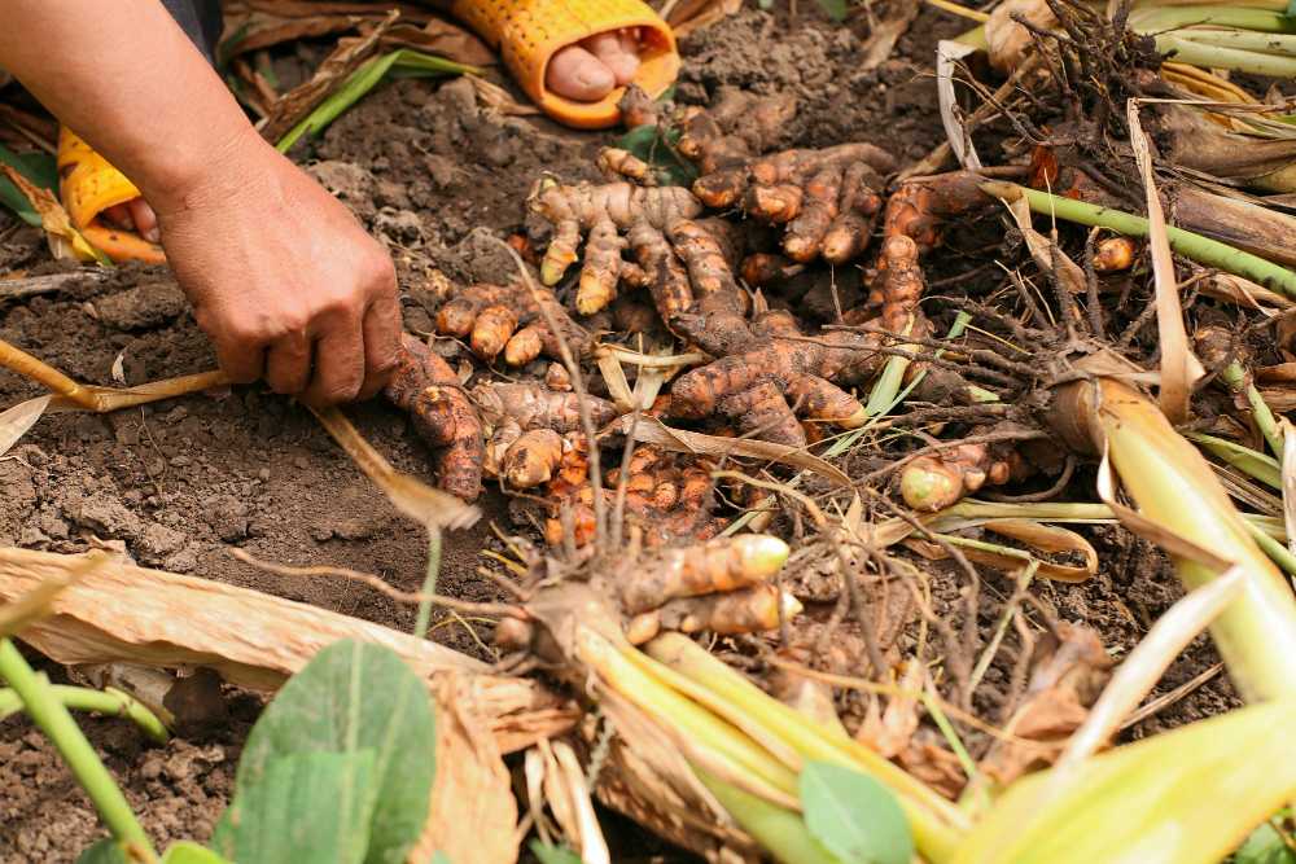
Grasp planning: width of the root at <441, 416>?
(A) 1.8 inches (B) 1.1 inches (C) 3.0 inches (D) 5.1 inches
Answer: B
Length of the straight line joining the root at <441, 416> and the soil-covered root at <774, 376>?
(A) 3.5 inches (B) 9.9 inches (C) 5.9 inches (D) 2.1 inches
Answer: C
